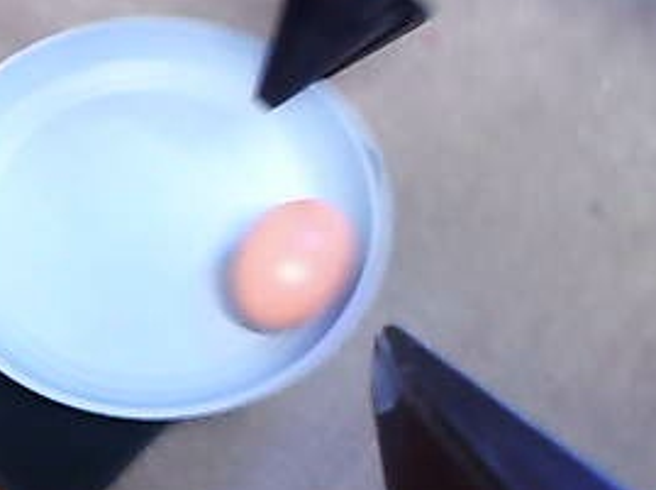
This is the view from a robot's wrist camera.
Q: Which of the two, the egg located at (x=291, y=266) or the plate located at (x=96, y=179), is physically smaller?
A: egg
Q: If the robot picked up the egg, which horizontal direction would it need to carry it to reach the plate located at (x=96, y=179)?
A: left
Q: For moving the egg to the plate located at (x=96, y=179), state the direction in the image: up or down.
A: up
